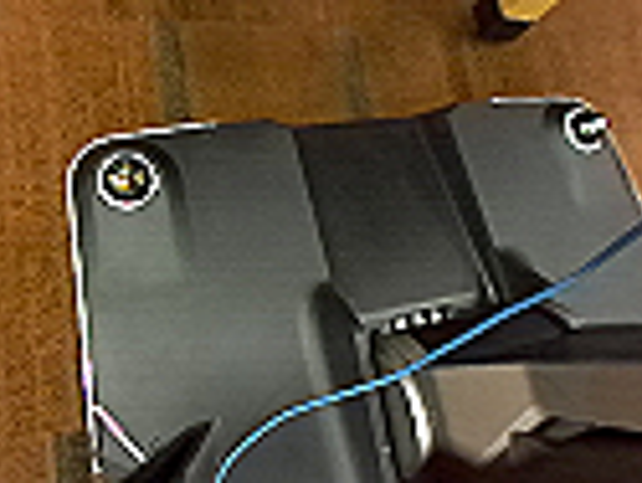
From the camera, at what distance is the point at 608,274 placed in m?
0.544

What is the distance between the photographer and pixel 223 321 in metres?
0.412

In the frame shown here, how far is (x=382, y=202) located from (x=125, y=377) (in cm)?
30.7

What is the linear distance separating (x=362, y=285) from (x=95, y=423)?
0.875 ft

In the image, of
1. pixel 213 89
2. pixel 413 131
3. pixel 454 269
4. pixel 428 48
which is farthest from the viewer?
pixel 428 48

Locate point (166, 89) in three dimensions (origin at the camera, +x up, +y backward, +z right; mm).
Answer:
(245, -735, -249)

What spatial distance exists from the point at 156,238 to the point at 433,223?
29.3cm

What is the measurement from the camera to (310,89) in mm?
816

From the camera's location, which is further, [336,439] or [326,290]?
[326,290]

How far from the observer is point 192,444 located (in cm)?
11.1

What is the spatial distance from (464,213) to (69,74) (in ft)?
2.008

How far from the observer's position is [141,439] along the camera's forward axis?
1.208 ft

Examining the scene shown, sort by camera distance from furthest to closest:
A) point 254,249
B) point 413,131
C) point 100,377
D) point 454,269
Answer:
point 413,131 → point 454,269 → point 254,249 → point 100,377

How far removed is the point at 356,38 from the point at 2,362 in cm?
77.6

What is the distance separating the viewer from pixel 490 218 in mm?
522

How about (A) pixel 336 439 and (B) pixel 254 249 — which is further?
(B) pixel 254 249

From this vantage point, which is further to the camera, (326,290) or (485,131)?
(485,131)

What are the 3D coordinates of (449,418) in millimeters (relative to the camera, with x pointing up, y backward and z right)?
(-126, -338, 90)

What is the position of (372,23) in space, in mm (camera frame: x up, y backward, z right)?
(409, -881, 95)

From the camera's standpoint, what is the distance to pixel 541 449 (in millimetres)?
261

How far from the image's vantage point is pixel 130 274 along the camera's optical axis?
1.332 ft

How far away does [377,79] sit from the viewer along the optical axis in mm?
862

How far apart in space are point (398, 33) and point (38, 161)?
0.669m
